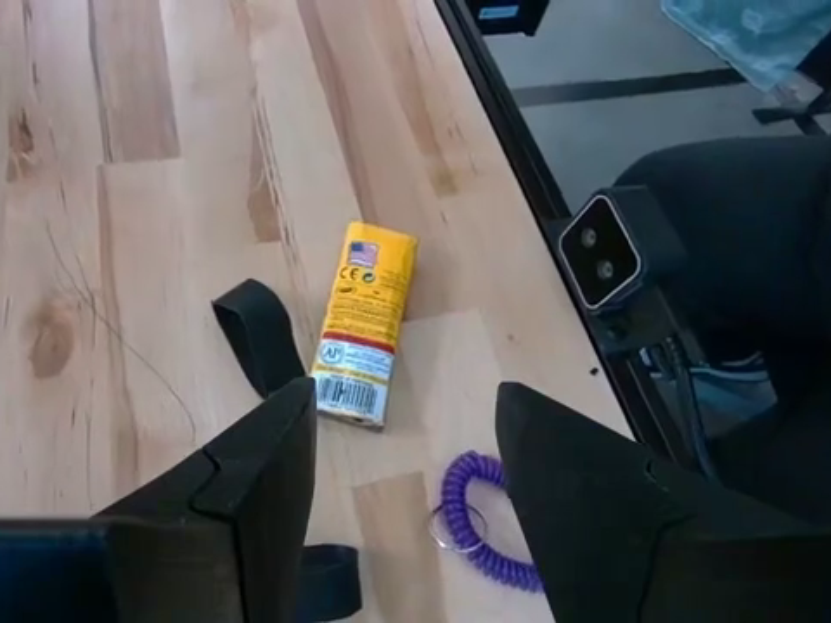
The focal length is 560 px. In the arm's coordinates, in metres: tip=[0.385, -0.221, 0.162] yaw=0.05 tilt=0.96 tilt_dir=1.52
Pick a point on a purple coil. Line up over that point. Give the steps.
Purple coil: pixel (482, 521)
Going straight down, the gripper lands at: (335, 552)
Error right in the image ≈ 0.061 m
Error up in the image ≈ 0.015 m
Image right, in the arm's axes = (cos(yaw), sin(yaw)) = (cos(0.05), sin(0.05)) = (0.999, 0.050)
Image up, in the arm's axes = (-sin(yaw), cos(yaw)) = (-0.050, 0.999)
Move = error right * image right + error up * image up = 0.061 * (0.999, 0.050) + 0.015 * (-0.050, 0.999) = (0.060, 0.018) m
New position = tip + move = (0.385, -0.221) + (0.060, 0.018) = (0.445, -0.203) m
Distance to move = sqrt(0.060^2 + 0.018^2) = 0.063 m
Lined up to begin with (within 0.02 m)? 0.063 >= 0.02, so no
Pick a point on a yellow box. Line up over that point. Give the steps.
Yellow box: pixel (364, 321)
Going straight down, the gripper lands at: (335, 552)
Error right in the image ≈ 0.009 m
Error up in the image ≈ 0.094 m
Image right, in the arm's axes = (cos(yaw), sin(yaw)) = (cos(0.05), sin(0.05)) = (0.999, 0.050)
Image up, in the arm's axes = (-sin(yaw), cos(yaw)) = (-0.050, 0.999)
Move = error right * image right + error up * image up = 0.009 * (0.999, 0.050) + 0.094 * (-0.050, 0.999) = (0.004, 0.094) m
New position = tip + move = (0.385, -0.221) + (0.004, 0.094) = (0.389, -0.127) m
Distance to move = sqrt(0.004^2 + 0.094^2) = 0.094 m
Lined up to begin with (within 0.02 m)? 0.094 >= 0.02, so no
